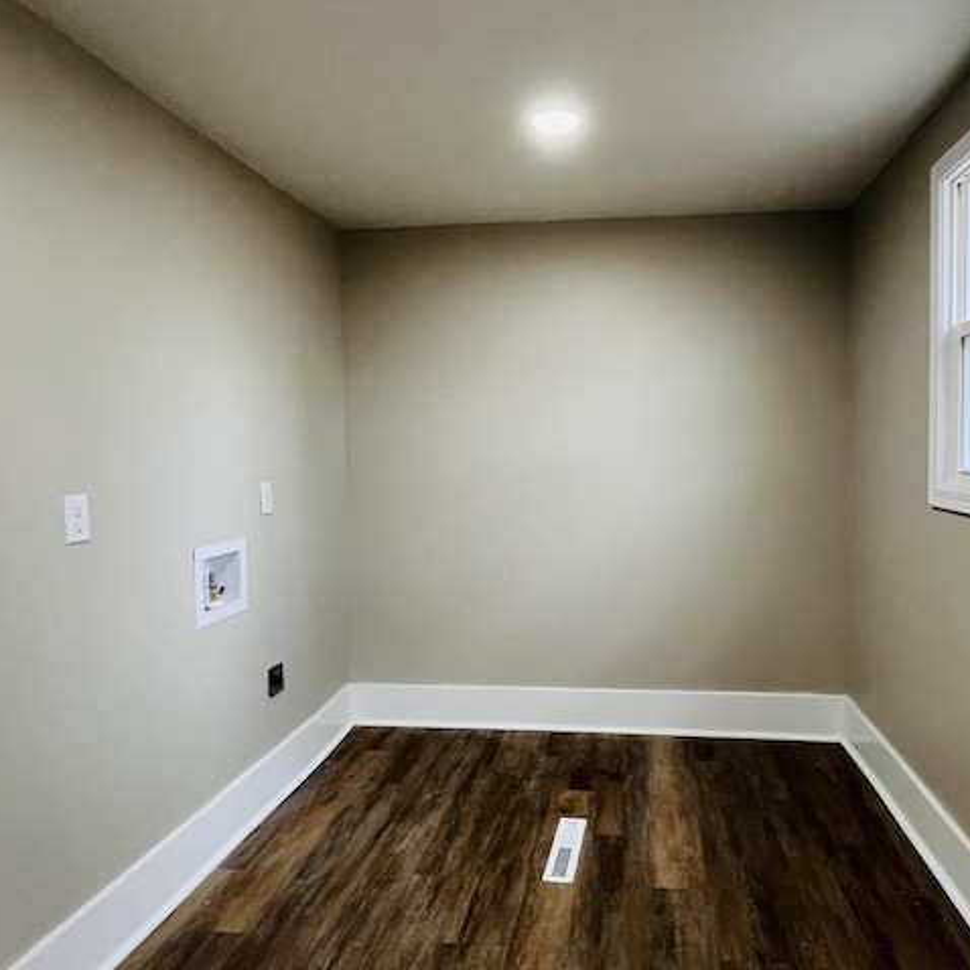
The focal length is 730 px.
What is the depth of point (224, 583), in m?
2.449
